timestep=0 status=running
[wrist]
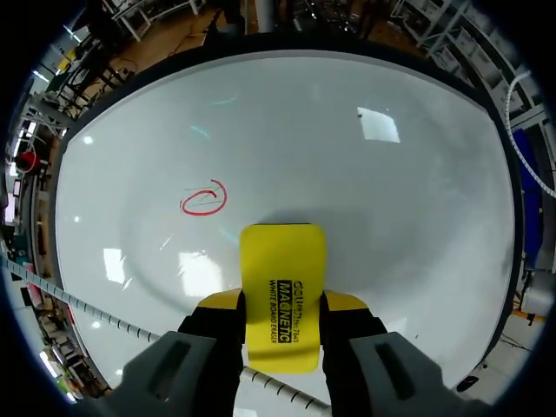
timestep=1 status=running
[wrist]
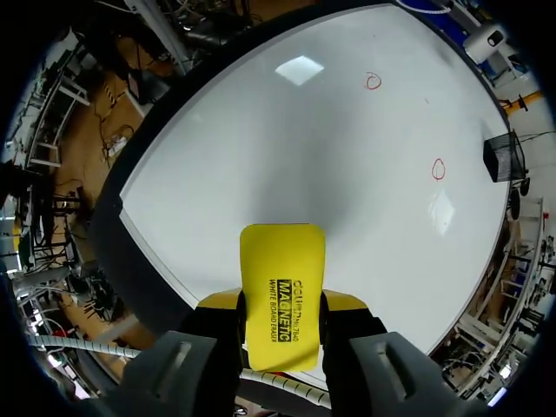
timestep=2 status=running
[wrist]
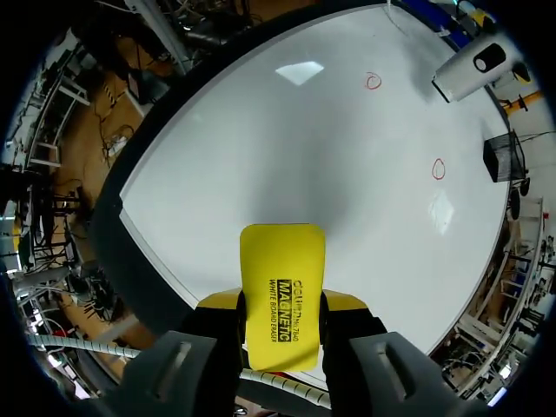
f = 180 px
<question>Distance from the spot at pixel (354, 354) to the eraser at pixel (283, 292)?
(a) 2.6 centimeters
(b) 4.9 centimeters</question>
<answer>(b) 4.9 centimeters</answer>
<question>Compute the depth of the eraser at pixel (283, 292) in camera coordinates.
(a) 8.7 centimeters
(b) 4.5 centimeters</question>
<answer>(a) 8.7 centimeters</answer>
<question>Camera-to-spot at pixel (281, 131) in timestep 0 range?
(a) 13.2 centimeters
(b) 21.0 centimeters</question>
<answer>(a) 13.2 centimeters</answer>
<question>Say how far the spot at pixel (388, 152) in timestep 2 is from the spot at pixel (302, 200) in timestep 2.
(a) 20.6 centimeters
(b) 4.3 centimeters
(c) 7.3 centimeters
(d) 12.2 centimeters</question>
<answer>(d) 12.2 centimeters</answer>
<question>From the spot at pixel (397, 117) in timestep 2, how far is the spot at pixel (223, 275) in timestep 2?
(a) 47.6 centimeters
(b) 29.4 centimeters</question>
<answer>(b) 29.4 centimeters</answer>
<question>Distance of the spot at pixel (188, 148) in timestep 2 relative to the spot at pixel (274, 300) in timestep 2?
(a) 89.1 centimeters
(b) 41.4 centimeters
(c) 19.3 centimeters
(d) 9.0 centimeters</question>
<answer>(c) 19.3 centimeters</answer>
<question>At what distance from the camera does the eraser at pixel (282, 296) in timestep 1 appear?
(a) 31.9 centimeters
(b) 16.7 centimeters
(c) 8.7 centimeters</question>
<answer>(c) 8.7 centimeters</answer>
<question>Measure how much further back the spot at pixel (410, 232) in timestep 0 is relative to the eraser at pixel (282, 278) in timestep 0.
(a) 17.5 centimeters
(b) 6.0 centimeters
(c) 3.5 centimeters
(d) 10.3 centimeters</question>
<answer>(c) 3.5 centimeters</answer>
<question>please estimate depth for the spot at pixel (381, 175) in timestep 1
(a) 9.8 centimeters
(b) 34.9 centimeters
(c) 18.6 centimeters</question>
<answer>(c) 18.6 centimeters</answer>
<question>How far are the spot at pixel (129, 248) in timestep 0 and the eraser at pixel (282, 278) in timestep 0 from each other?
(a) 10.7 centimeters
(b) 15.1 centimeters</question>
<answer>(b) 15.1 centimeters</answer>
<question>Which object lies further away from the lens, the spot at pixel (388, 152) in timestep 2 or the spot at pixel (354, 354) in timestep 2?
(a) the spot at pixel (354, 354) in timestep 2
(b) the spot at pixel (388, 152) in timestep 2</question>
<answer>(b) the spot at pixel (388, 152) in timestep 2</answer>
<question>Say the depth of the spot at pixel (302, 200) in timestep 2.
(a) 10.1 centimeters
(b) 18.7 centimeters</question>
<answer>(b) 18.7 centimeters</answer>
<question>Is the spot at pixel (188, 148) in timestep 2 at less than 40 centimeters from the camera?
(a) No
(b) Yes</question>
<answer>(b) Yes</answer>
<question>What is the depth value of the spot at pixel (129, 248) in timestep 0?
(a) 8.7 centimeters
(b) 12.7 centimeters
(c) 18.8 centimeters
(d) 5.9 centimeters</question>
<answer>(b) 12.7 centimeters</answer>
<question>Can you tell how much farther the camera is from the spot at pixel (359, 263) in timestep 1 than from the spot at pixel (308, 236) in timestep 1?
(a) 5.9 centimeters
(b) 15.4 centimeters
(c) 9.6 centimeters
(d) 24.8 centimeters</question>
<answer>(c) 9.6 centimeters</answer>
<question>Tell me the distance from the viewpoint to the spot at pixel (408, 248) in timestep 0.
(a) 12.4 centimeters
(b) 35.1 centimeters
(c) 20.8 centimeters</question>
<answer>(a) 12.4 centimeters</answer>
